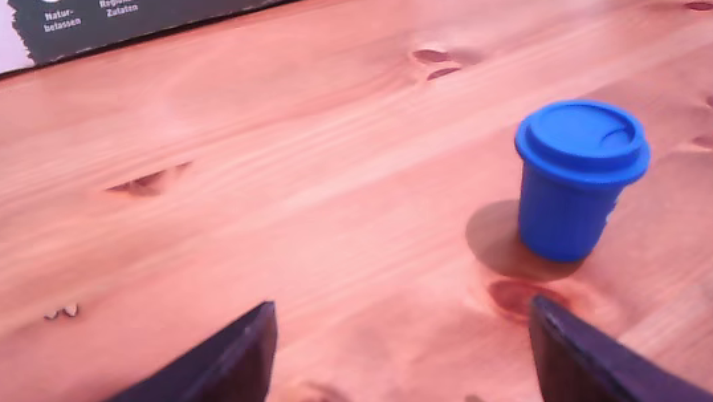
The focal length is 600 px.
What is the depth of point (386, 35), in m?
0.30
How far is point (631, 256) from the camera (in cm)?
18.7
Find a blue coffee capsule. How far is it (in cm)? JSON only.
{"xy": [577, 179], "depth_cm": 15.6}
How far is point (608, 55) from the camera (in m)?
0.29
